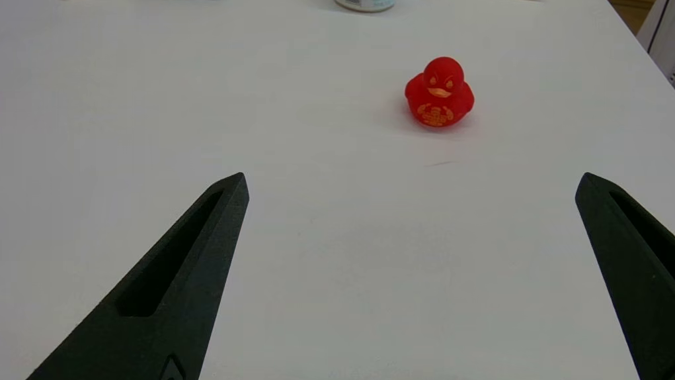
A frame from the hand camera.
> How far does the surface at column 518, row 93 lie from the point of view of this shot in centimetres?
40.7 cm.
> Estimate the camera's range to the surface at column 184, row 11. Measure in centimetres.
49.1 cm.
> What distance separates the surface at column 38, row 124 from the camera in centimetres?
33.8 cm.
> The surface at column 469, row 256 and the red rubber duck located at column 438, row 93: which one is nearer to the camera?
The surface at column 469, row 256.
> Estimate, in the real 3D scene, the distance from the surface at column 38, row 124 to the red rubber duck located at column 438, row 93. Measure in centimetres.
32.7 cm.
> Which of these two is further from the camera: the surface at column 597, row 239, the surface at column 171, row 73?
The surface at column 171, row 73.
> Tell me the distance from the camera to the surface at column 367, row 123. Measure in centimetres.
35.9 cm.
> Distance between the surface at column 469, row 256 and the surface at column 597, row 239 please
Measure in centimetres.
15.3 cm.
